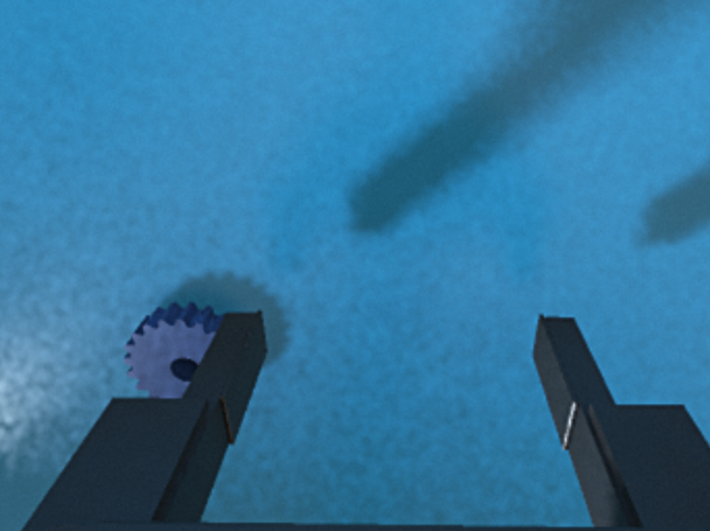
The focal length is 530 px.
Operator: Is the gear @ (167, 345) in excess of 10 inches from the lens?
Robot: no
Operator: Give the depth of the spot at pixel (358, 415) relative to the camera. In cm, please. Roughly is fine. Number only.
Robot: 17
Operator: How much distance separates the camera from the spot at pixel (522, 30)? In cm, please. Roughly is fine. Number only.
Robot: 11
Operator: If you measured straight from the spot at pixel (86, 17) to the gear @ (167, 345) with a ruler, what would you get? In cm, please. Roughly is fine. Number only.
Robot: 8
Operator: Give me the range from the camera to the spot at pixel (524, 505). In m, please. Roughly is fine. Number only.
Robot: 0.18
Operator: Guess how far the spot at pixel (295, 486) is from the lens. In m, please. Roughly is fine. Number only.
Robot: 0.19
